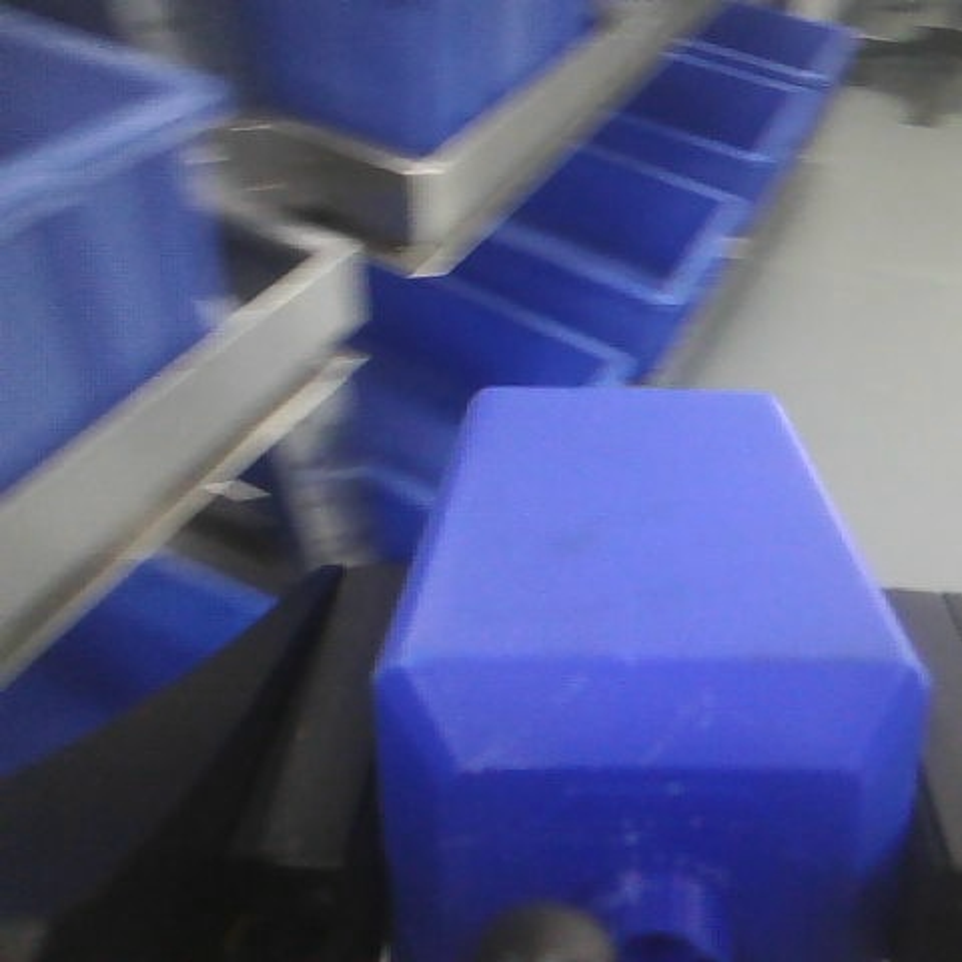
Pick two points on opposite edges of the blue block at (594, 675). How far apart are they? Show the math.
Physical size ~ 4.4 cm
Opposite edges: (377, 675), (922, 675)
Size in the image = 922 - 377 = 545 px
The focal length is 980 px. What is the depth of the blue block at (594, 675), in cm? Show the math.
Distance from the camera = focal length * physical size / size in the image = 980 * 4.4 / 545 = 7.9 cm
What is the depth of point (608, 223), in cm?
150.4
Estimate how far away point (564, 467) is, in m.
0.11
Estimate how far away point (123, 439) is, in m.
0.53
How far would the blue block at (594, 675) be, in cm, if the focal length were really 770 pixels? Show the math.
Distance from the camera = focal length * physical size / size in the image = 770 * 4.4 / 545 = 6.2 cm
